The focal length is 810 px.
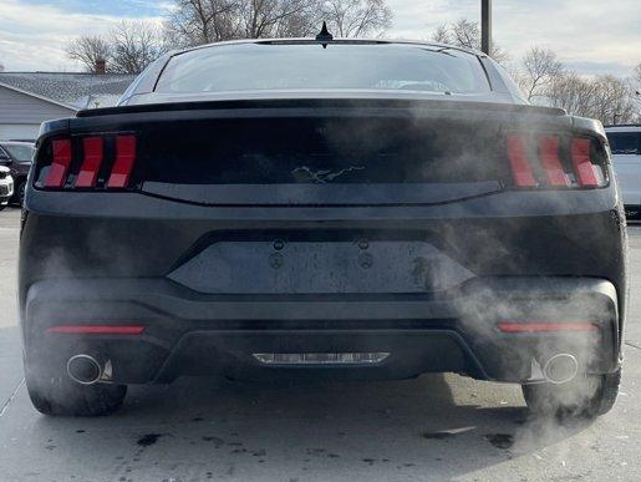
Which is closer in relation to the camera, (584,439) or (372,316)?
(372,316)

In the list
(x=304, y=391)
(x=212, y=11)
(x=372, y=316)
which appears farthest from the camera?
(x=212, y=11)

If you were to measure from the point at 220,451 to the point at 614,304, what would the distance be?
5.05ft

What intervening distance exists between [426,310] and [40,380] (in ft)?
4.67

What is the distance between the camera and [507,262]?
2.66m

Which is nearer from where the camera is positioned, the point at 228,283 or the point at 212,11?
the point at 228,283

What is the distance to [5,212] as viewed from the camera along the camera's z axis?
1927 centimetres

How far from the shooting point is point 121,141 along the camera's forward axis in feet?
8.97

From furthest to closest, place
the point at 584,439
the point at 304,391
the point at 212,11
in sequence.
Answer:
the point at 212,11
the point at 304,391
the point at 584,439

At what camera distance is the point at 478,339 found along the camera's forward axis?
2.64 m

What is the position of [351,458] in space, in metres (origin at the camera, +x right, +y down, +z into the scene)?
(0.12, 0.81, 3.03)

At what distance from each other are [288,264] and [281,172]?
31 centimetres

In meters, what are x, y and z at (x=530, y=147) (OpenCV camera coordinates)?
(0.70, -0.31, 2.71)

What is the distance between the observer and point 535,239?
105 inches

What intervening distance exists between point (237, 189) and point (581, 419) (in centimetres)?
170

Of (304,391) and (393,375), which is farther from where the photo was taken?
(304,391)

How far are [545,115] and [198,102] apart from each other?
1.16 m

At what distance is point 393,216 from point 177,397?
1.70 metres

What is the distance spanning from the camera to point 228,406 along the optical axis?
369cm

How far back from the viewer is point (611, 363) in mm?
2769

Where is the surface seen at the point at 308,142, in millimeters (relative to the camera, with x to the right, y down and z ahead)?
(-42, -329, 2718)

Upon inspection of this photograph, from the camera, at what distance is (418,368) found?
269 centimetres

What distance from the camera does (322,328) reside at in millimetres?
2626
